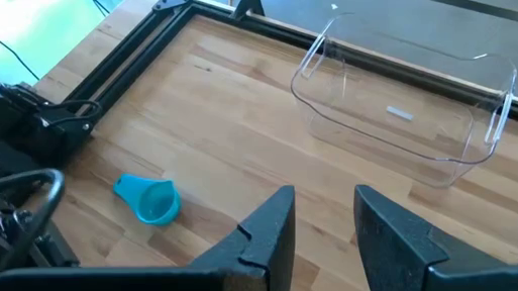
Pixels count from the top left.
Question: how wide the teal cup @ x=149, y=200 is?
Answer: About 6.2 cm across.

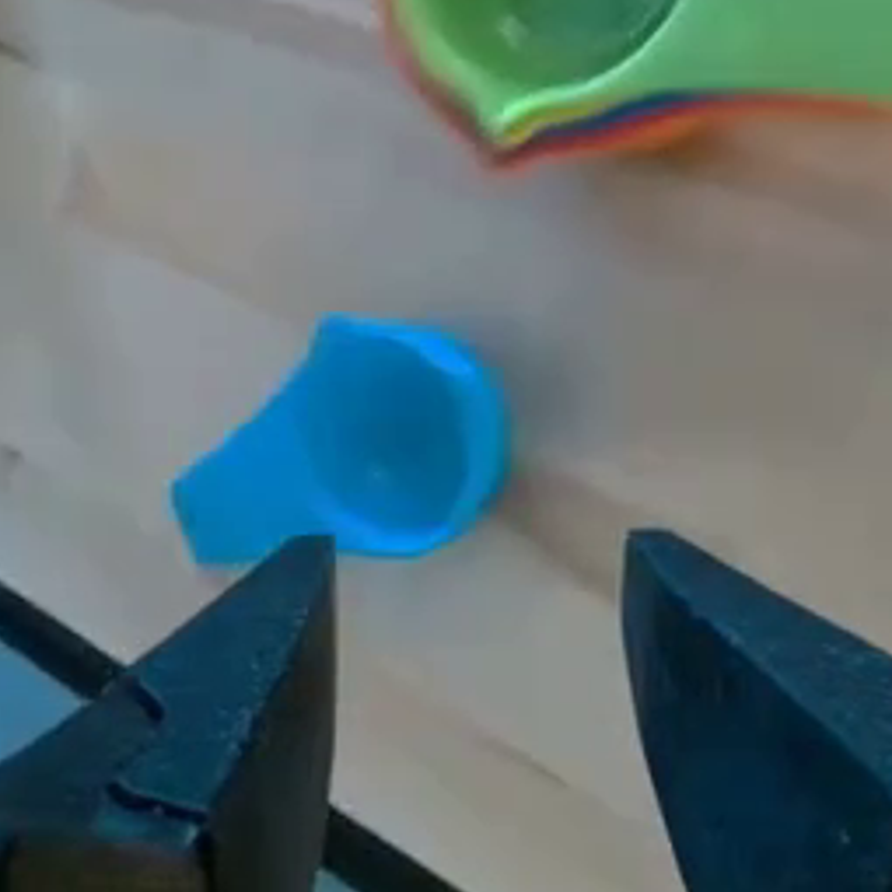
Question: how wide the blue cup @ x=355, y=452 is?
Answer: About 6.5 cm across.

